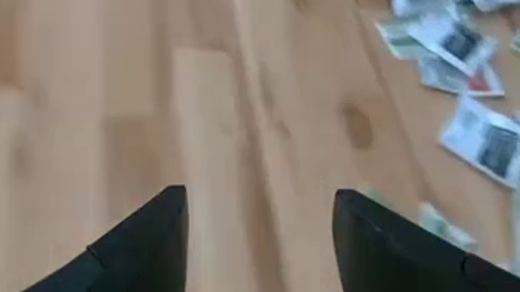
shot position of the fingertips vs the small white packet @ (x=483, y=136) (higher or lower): lower
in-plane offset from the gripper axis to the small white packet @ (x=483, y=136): 15.3 cm to the right, 5.4 cm down
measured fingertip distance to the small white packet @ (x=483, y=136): 25.6 cm
